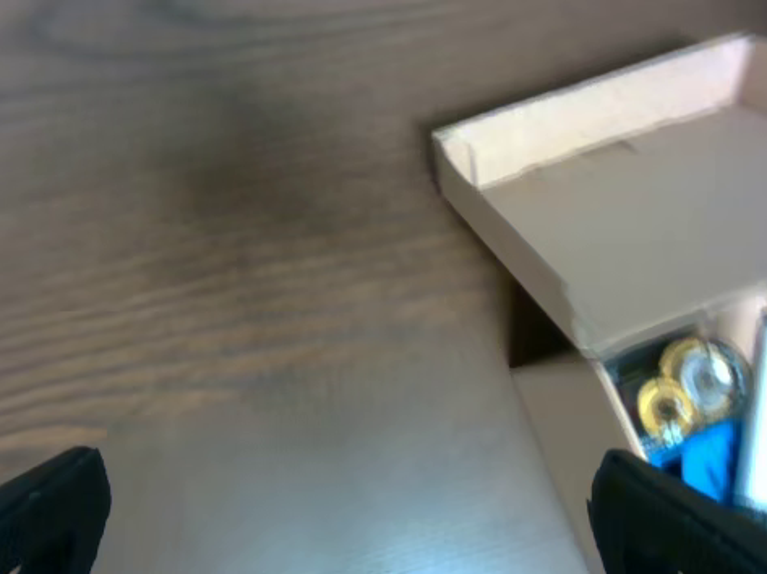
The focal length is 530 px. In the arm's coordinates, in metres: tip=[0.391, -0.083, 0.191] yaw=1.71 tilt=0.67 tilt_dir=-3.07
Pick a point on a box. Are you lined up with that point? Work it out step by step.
Box: pixel (652, 187)
Where the gripper would land, going straight down: (320, 431)
Gap right in the picture ≈ 0.166 m
Gap up in the picture ≈ 0.124 m
Picture right, in the arm's axes = (cos(yaw), sin(yaw)) = (cos(1.71), sin(1.71)) = (-0.139, 0.990)
Picture up, in the arm's axes = (-sin(yaw), cos(yaw)) = (-0.990, -0.139)
Move = gap right · picture right + gap up · picture up = 0.166 · (-0.139, 0.990) + 0.124 · (-0.990, -0.139) = (-0.146, 0.147) m
New position = tip + move = (0.391, -0.083) + (-0.146, 0.147) = (0.245, 0.064) m
Distance to move = √((-0.146)² + 0.147²) = 0.207 m
Lined up (within 0.02 m)? 0.207 ≥ 0.02, so no
